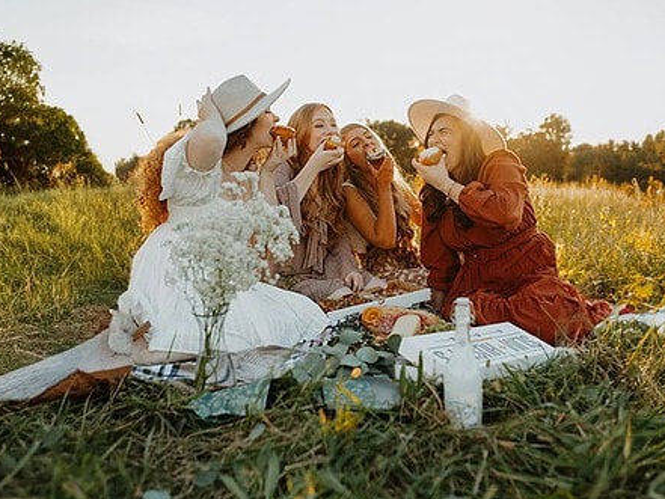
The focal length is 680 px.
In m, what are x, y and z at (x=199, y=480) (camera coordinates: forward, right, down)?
(2.07, -0.40, 0.70)

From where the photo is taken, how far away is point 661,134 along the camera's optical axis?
1108 inches

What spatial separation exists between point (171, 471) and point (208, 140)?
4.86 feet

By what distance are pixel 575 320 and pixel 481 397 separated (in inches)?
49.3

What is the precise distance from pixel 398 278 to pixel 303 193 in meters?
1.05

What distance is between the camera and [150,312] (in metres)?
3.22

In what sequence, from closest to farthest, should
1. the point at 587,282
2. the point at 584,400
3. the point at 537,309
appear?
the point at 584,400, the point at 537,309, the point at 587,282

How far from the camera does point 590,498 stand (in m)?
1.85

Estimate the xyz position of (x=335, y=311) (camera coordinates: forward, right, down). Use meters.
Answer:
(4.05, 0.02, 0.37)

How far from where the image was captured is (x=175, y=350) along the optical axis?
117 inches

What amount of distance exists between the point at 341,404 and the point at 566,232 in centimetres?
408

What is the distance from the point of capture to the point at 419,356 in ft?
8.29

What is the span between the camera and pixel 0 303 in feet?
15.1

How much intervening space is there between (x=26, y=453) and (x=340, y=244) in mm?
3331

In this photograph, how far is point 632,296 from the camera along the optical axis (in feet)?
13.7

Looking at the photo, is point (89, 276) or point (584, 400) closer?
point (584, 400)

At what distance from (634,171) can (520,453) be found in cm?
2964

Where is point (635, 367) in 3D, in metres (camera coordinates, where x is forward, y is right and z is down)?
(2.77, 1.24, 0.48)

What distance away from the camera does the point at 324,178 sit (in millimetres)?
5144

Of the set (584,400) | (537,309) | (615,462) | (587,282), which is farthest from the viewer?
(587,282)

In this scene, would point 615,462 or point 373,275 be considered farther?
point 373,275

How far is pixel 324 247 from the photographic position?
5.24m

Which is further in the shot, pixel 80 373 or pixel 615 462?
pixel 80 373
